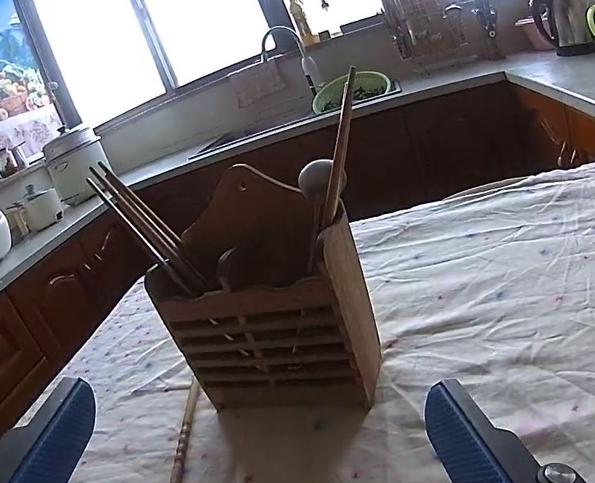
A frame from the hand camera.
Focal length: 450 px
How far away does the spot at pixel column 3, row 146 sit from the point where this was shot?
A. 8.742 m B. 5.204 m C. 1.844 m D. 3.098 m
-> C
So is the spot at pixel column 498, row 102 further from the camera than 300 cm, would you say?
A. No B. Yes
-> A
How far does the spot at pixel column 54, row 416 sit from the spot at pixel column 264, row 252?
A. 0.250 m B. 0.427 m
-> A
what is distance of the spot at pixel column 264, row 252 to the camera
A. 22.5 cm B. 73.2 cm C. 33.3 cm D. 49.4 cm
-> C
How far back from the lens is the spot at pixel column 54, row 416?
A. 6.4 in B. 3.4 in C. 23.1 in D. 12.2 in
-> B
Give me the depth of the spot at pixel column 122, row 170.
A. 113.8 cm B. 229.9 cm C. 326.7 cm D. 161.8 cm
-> B
